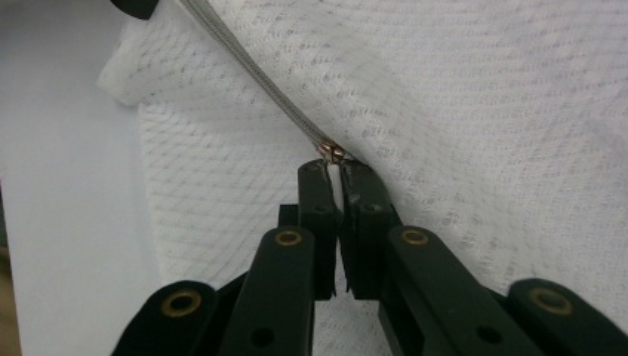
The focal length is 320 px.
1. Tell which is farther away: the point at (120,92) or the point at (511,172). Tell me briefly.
The point at (120,92) is more distant.
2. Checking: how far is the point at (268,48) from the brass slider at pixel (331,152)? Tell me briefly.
Just about 3.7 cm.
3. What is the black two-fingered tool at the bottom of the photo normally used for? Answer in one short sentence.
It is used for gripping and holding objects.
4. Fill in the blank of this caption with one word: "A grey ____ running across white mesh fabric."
Zipper
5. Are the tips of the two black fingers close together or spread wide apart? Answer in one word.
Together
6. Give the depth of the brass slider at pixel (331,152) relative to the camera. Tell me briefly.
I'd estimate 10.7 cm.
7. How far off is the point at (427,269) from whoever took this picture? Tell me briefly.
Around 6.2 cm.
